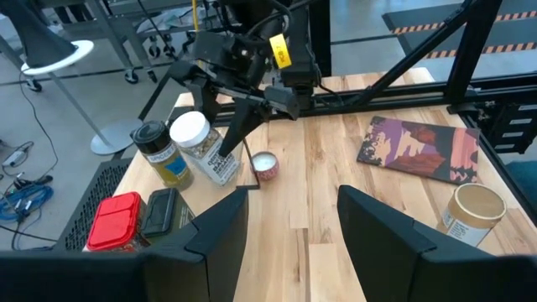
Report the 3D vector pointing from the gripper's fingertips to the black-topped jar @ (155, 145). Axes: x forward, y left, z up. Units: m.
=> (0.235, 0.156, 0.029)
